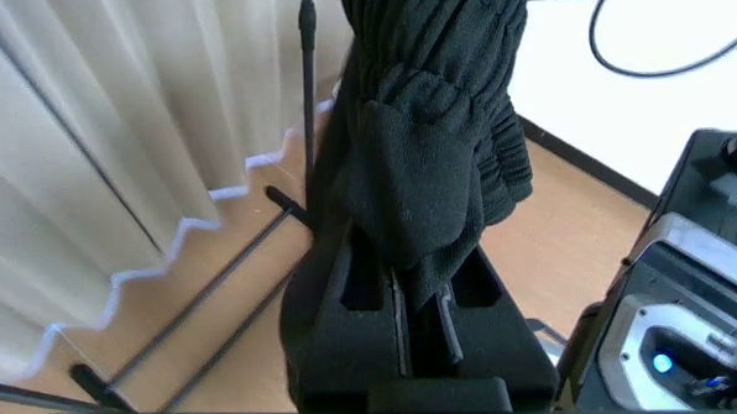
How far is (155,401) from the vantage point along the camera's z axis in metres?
1.093

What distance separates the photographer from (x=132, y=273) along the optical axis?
48.28 inches

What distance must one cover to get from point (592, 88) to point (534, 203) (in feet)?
1.558

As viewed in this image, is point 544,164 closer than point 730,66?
No

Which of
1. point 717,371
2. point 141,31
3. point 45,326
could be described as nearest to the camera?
point 717,371

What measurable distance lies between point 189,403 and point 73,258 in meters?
0.484

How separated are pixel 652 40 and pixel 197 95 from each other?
138.4 centimetres

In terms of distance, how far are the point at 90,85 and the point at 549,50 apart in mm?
1454

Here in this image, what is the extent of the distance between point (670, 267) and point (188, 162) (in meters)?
1.087

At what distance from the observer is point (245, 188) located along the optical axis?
146.3 cm

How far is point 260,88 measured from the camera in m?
1.208

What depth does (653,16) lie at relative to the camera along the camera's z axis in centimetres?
121.0

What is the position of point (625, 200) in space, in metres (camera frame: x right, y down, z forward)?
(1.056, -0.026, 1.622)

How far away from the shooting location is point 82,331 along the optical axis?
3.843 feet

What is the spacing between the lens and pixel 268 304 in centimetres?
125.8

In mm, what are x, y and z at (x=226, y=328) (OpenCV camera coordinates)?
(-426, 365, 1213)

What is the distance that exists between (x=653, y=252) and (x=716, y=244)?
0.242ft

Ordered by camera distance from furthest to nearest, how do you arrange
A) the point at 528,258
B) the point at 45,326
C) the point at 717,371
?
the point at 528,258 → the point at 45,326 → the point at 717,371

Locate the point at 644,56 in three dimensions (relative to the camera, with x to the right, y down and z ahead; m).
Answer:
(0.912, -0.498, 1.293)

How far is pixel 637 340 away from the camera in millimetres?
426

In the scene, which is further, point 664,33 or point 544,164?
point 544,164

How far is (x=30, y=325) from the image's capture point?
1023 millimetres

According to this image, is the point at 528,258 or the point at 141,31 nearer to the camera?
the point at 141,31
